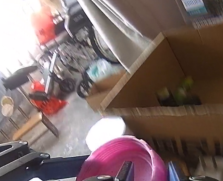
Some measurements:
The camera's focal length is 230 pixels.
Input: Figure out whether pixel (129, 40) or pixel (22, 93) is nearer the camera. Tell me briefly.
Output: Pixel (129, 40) is in front.
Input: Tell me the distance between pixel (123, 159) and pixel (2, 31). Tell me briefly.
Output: Estimated: 246cm.
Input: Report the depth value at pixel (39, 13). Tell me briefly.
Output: Approximately 217cm.
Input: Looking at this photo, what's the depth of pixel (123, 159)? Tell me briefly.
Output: Depth: 17cm.
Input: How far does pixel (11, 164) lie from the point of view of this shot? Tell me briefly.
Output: The camera is 17cm from pixel (11, 164).
